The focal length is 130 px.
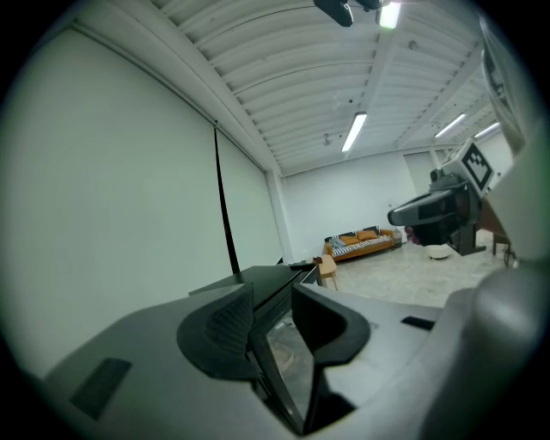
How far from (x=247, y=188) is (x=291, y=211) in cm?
230.7

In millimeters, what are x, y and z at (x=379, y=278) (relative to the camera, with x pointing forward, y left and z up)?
(1816, -1848, -1019)

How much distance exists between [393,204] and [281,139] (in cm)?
373.7

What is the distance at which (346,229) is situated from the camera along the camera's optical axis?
3.529m

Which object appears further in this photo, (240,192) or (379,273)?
(379,273)

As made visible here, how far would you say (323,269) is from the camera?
194.1 centimetres

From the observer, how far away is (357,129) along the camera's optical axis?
1776mm

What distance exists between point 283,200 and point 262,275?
9.522 ft

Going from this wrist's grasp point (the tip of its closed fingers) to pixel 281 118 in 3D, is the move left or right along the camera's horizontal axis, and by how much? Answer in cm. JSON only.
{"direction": "right", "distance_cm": 10.5}

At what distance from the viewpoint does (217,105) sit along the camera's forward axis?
1062mm

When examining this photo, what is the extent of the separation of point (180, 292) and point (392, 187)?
5111 mm

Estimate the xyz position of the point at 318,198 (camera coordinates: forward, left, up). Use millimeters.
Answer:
(3756, -1312, 645)

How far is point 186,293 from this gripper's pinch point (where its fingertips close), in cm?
84.8

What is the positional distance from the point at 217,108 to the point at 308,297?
1.766m

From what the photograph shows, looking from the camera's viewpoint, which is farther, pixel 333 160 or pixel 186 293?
pixel 333 160

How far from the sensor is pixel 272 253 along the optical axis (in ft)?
7.354

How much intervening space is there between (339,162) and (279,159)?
191.7 cm

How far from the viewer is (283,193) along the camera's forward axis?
11.845 feet

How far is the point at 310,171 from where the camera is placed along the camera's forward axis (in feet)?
12.583

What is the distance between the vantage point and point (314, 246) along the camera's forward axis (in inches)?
148.00

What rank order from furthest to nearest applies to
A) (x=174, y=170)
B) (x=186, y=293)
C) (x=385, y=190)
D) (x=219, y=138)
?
(x=385, y=190), (x=219, y=138), (x=174, y=170), (x=186, y=293)

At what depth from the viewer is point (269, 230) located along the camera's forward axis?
7.827 ft

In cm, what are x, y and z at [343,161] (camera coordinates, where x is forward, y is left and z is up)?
(357.5, -214.1, 185.3)

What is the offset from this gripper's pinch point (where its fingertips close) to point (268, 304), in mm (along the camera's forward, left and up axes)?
(184, 23, -160)

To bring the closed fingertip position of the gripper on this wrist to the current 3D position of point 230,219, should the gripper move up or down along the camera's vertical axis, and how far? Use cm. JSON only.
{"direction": "up", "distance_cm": 6.2}

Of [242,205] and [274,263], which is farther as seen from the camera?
[274,263]

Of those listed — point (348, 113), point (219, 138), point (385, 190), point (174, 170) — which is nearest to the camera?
point (174, 170)
